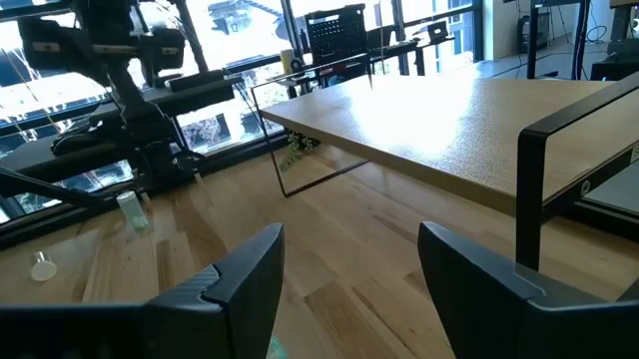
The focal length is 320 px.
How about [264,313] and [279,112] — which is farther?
[279,112]

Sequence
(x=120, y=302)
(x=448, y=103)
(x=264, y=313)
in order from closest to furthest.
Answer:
(x=264, y=313) → (x=448, y=103) → (x=120, y=302)

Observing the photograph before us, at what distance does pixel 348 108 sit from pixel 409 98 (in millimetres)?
68

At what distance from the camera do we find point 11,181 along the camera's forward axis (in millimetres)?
549

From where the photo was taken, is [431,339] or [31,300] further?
[31,300]

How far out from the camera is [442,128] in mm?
249

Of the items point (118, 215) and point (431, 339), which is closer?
point (431, 339)

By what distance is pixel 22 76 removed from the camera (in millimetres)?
2669

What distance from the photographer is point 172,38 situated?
0.49 metres

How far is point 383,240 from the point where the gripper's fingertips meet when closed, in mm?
279

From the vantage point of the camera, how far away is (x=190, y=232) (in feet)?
1.60

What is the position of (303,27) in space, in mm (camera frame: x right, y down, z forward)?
(-176, -1156, 2441)

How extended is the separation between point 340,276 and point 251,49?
3.39 metres

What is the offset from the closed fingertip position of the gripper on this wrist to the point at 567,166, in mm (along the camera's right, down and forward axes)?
(112, -26, 54)

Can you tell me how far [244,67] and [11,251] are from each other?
3042 millimetres

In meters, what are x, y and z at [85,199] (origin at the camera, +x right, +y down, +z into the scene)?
(-0.454, 0.038, 0.603)

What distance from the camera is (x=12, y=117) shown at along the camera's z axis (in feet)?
8.95

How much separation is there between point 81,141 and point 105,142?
0.06m

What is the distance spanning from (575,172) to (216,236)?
423 millimetres

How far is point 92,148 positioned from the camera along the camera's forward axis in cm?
93.5

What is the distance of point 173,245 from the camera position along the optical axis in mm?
465

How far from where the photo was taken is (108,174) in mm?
954

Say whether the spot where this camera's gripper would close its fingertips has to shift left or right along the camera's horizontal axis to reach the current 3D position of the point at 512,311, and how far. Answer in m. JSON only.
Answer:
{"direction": "right", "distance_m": 0.025}

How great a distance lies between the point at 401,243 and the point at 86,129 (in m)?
1.04

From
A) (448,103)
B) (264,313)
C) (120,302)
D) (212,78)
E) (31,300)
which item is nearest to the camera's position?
(264,313)

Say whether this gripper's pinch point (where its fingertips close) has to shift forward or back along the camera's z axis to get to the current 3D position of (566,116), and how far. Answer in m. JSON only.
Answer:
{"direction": "forward", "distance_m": 0.023}

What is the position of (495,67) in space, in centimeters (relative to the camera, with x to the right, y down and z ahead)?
(233.6, -155.6, 443.4)
